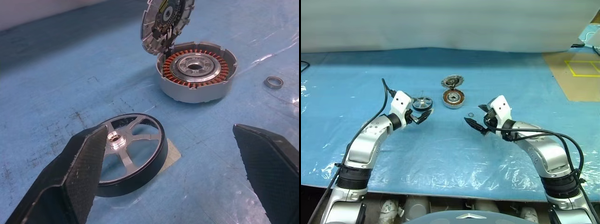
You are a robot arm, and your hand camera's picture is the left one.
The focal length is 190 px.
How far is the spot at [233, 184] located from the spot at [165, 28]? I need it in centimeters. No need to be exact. About 17 centimeters
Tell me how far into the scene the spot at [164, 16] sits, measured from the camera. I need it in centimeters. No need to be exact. About 19 centimeters
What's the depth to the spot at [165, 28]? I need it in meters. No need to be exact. About 0.21 meters
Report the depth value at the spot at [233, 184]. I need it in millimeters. About 153 millimeters
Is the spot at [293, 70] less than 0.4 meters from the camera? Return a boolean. True
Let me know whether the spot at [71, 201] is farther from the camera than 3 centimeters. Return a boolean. True
